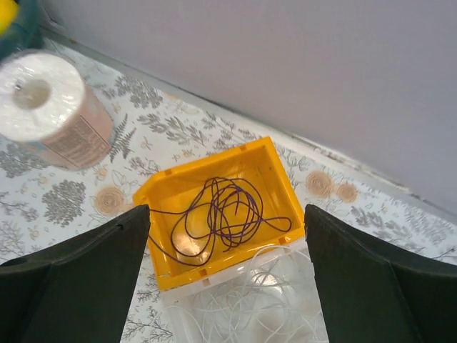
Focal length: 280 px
How far is the yellow tray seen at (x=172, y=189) from the end effector fingertips? -> 0.213 m
